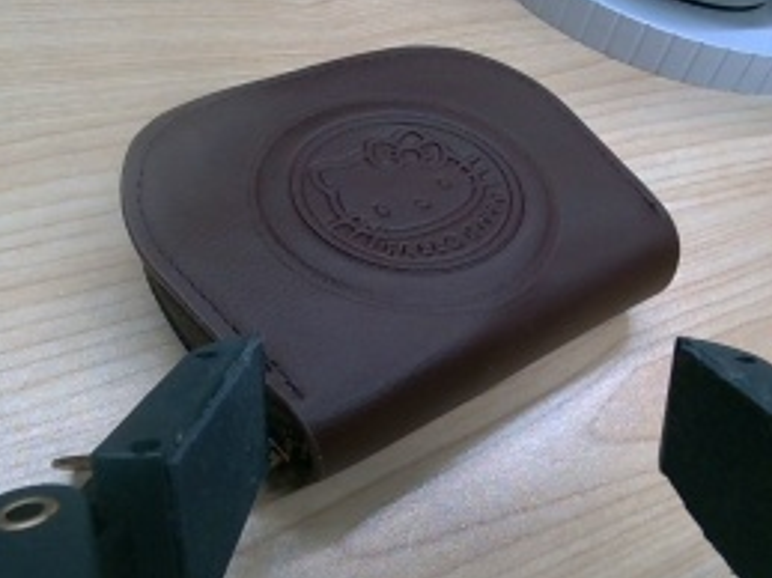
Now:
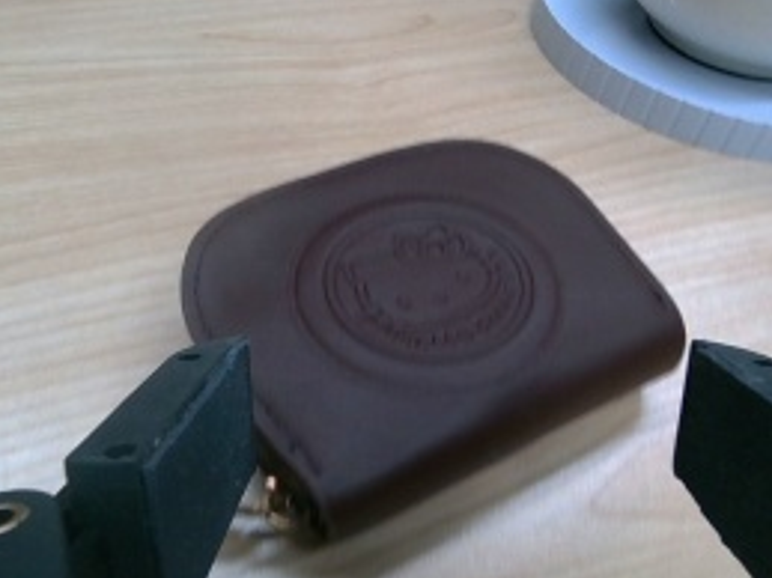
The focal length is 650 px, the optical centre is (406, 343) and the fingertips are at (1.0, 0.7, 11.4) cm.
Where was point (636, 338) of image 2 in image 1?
[633, 248]
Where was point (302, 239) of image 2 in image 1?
[261, 145]
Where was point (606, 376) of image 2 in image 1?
[606, 288]
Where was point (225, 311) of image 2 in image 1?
[175, 221]
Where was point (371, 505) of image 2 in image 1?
[363, 432]
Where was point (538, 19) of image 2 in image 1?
out of view
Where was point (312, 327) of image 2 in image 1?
[279, 236]
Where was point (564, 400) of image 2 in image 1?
[564, 313]
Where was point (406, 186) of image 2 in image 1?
[375, 92]
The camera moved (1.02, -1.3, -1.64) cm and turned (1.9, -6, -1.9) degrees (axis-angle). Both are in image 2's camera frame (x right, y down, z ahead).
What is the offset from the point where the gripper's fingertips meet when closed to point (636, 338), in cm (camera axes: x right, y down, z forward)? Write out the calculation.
Match in image 1: (633, 248)
Lens distortion: small
Without the rotation = (633, 248) rotated by (-1.9, 6, 1.9) degrees = (714, 275)
Disparity in x = 714 - 636 = 78 px
Pixels from centre = 714 - 406 = 308 px
Depth = (focal length * move right - pixels from centre * move ahead) / disparity = (650 * 1.02 - 308 * (-1.64)) / 78 = (663 - (-505.12)) / 78 = 1168.12 / 78 = 15.0 cm
Right of the camera = (x - centre x) * depth / focal length = (636 - 406) * 15.0 / 650 = 5.3 cm
Down from the camera = (y - centre y) * depth / focal length = (338 - 343) * 15.0 / 650 = -0.1 cm
Offset = (right, down, depth) - fingertips = (5.3, -0.1, 15.0) - (1.0, 0.7, 11.4) = (4.3, -0.8, 3.6) cm
Between the fingers? no
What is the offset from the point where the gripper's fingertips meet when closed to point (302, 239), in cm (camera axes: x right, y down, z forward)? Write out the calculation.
Match in image 1: (261, 145)
Lens distortion: small
Without the rotation = (261, 145) rotated by (-1.9, 6, 1.9) degrees = (338, 168)
Disparity in y = 168 - 239 = -71 px
Pixels from centre = 168 - 343 = -175 px
Depth = (focal length * move down - pixels from centre * move ahead) / disparity = (650 * (-1.3) - (-175) * (-1.64)) / (-71) = (-845 - 287) / (-71) = -1132 / (-71) = 15.9 cm
Right of the camera = (x - centre x) * depth / focal length = (302 - 406) * 15.9 / 650 = -2.5 cm
Down from the camera = (y - centre y) * depth / focal length = (239 - 343) * 15.9 / 650 = -2.5 cm
Offset = (right, down, depth) - fingertips = (-2.5, -2.5, 15.9) - (1.0, 0.7, 11.4) = (-3.5, -3.2, 4.5) cm
Between the fingers? no
